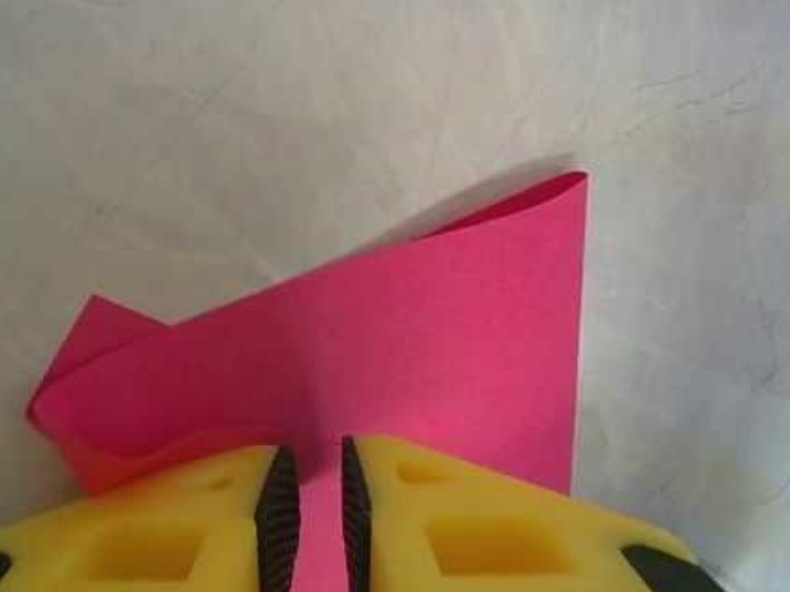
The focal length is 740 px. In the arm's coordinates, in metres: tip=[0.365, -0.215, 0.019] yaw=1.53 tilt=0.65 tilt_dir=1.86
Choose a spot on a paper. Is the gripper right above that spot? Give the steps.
Paper: pixel (416, 331)
Spot straight below the gripper: (303, 465)
Gap right in the picture ≈ 0.017 m
Gap up in the picture ≈ 0.014 m
Picture right, in the arm's axes = (cos(yaw), sin(yaw)) = (cos(1.53), sin(1.53)) = (0.041, 0.999)
Picture up, in the arm's axes = (-sin(yaw), cos(yaw)) = (-0.999, 0.041)
Move = gap right * picture right + gap up * picture up = 0.017 * (0.041, 0.999) + 0.014 * (-0.999, 0.041) = (-0.013, 0.018) m
New position = tip + move = (0.365, -0.215) + (-0.013, 0.018) = (0.352, -0.197) m
Distance to move = sqrt((-0.013)^2 + 0.018^2) = 0.022 m
Lined up (within 0.02 m)? 0.022 >= 0.02, so no
